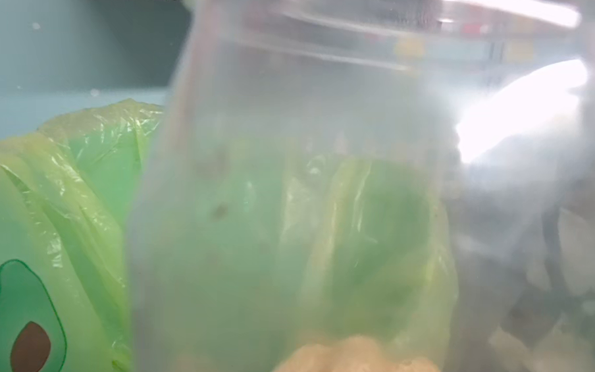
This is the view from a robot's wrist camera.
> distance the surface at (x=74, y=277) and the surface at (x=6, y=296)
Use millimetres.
35 mm
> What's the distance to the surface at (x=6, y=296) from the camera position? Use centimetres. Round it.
22 cm
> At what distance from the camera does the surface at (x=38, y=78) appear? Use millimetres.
527 mm
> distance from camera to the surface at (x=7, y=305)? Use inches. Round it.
9 in
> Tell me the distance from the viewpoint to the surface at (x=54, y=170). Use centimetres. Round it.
26 cm
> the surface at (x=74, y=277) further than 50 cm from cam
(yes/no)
no
